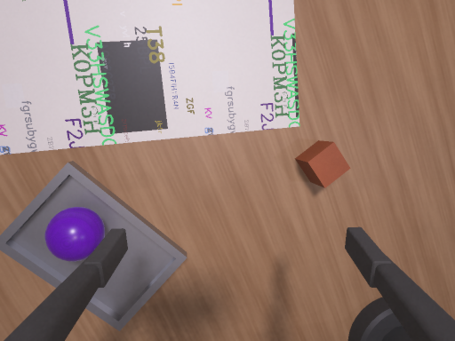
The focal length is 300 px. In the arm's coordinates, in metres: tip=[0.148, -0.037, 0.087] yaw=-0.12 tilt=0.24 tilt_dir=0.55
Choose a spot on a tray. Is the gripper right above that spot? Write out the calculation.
Tray: pixel (133, 270)
Spot straight below the gripper: (208, 187)
Gap right in the image ~ -0.065 m
Gap up in the image ~ -0.068 m
Image right, in the arm's axes = (cos(yaw), sin(yaw)) = (cos(-0.12), sin(-0.12)) = (0.993, -0.120)
Image up, in the arm's axes = (-sin(yaw), cos(yaw)) = (0.120, 0.993)
Move = gap right * image right + gap up * image up = -0.065 * (0.993, -0.120) + (-0.068) * (0.120, 0.993) = (-0.073, -0.060) m
New position = tip + move = (0.148, -0.037) + (-0.073, -0.060) = (0.075, -0.097) m
Length of the move = sqrt((-0.073)**2 + (-0.060)**2) = 0.094 m
Lined up (within 0.02 m)? 0.094 >= 0.02, so no
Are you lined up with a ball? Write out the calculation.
Ball: pixel (74, 233)
Spot straight below the gripper: (208, 187)
Gap right in the image ~ -0.096 m
Gap up in the image ~ -0.020 m
Image right, in the arm's axes = (cos(yaw), sin(yaw)) = (cos(-0.12), sin(-0.12)) = (0.993, -0.120)
Image up, in the arm's axes = (-sin(yaw), cos(yaw)) = (0.120, 0.993)
Move = gap right * image right + gap up * image up = -0.096 * (0.993, -0.120) + (-0.020) * (0.120, 0.993) = (-0.098, -0.008) m
New position = tip + move = (0.148, -0.037) + (-0.098, -0.008) = (0.050, -0.045) m
Length of the move = sqrt((-0.098)**2 + (-0.008)**2) = 0.098 m
Lined up (within 0.02 m)? 0.098 >= 0.02, so no
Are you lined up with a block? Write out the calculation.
Block: pixel (323, 162)
Spot straight below the gripper: (208, 187)
Gap right in the image ~ 0.092 m
Gap up in the image ~ 0.021 m
Image right, in the arm's axes = (cos(yaw), sin(yaw)) = (cos(-0.12), sin(-0.12)) = (0.993, -0.120)
Image up, in the arm's axes = (-sin(yaw), cos(yaw)) = (0.120, 0.993)
Move = gap right * image right + gap up * image up = 0.092 * (0.993, -0.120) + 0.021 * (0.120, 0.993) = (0.094, 0.010) m
New position = tip + move = (0.148, -0.037) + (0.094, 0.010) = (0.242, -0.027) m
Length of the move = sqrt(0.094**2 + 0.010**2) = 0.095 m
Lined up (within 0.02 m)? 0.095 >= 0.02, so no
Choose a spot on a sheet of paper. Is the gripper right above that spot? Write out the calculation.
Sheet of paper: pixel (143, 70)
Spot straight below the gripper: (208, 187)
Gap right in the image ~ -0.049 m
Gap up in the image ~ 0.097 m
Image right, in the arm's axes = (cos(yaw), sin(yaw)) = (cos(-0.12), sin(-0.12)) = (0.993, -0.120)
Image up, in the arm's axes = (-sin(yaw), cos(yaw)) = (0.120, 0.993)
Move = gap right * image right + gap up * image up = -0.049 * (0.993, -0.120) + 0.097 * (0.120, 0.993) = (-0.037, 0.102) m
New position = tip + move = (0.148, -0.037) + (-0.037, 0.102) = (0.111, 0.065) m
Length of the move = sqrt((-0.037)**2 + 0.102**2) = 0.109 m
Lined up (within 0.02 m)? 0.109 >= 0.02, so no
